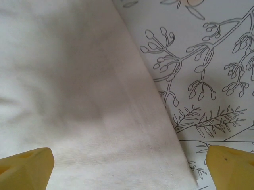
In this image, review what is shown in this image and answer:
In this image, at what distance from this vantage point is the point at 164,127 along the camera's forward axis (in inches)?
4.18

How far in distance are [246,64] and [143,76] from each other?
0.062 metres

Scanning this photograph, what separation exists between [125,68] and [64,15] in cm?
5.2

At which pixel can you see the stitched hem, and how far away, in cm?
(158, 142), 10.9 cm

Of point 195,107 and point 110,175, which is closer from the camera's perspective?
point 195,107

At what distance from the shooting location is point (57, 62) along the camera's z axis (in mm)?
108

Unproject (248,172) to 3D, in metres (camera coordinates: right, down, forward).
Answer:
(0.050, 0.032, 0.064)

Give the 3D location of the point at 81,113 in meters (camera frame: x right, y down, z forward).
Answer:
(-0.034, 0.014, 0.113)

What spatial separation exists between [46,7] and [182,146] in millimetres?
132

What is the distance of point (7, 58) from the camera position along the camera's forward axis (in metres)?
0.113

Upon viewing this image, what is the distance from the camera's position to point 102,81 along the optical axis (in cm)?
10.5

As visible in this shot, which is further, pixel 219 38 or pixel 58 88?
pixel 58 88

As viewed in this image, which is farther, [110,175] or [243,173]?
[110,175]

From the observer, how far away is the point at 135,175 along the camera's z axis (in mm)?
118

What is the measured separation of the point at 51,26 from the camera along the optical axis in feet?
0.335

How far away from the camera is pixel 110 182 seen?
123 mm

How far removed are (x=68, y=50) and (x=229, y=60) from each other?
0.103m

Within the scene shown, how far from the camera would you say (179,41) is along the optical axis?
94mm
